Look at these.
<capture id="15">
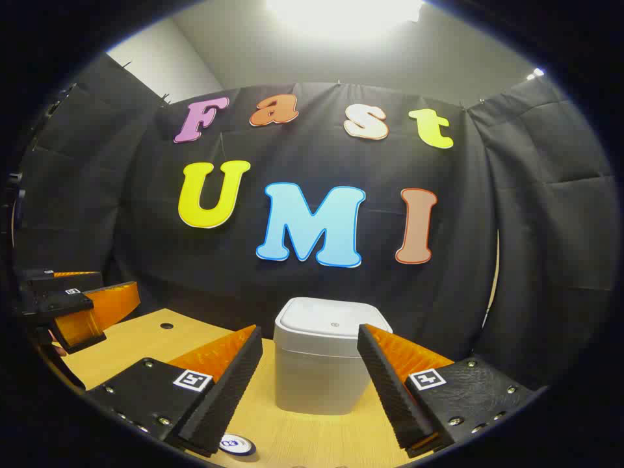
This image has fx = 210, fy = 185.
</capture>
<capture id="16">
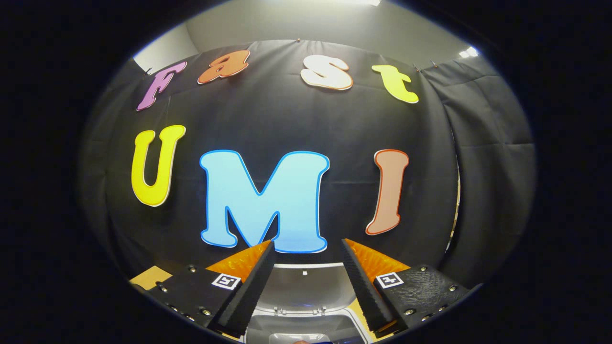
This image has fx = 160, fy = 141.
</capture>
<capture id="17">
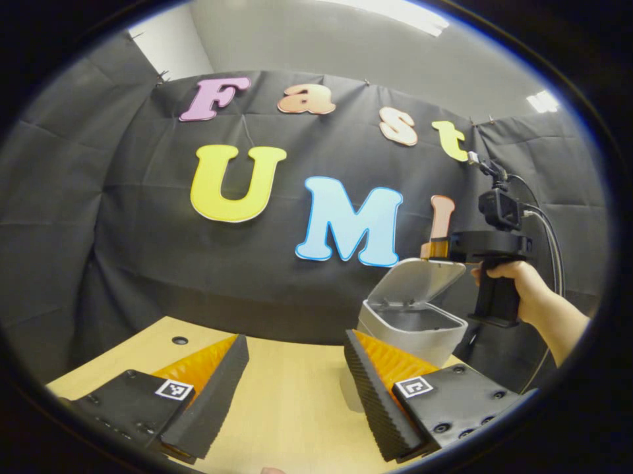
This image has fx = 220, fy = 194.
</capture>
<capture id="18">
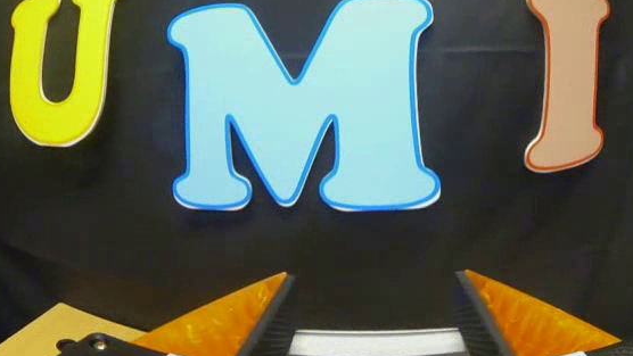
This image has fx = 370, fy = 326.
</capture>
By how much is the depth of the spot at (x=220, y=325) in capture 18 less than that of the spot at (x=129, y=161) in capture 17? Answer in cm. 29.4
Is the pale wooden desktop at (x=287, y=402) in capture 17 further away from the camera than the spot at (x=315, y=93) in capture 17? no
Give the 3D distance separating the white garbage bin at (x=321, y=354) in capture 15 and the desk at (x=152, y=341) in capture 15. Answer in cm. 59.7
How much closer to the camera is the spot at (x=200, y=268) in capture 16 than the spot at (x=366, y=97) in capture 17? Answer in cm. 45.0
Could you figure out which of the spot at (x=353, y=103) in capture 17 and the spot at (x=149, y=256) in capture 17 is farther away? spot at (x=353, y=103) in capture 17
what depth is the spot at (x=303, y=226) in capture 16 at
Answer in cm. 34.5
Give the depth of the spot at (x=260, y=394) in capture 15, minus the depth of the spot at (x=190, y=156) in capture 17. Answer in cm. -11.0
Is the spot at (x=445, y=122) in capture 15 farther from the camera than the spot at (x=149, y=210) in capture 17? yes
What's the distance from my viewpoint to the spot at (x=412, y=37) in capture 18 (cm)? 38.0
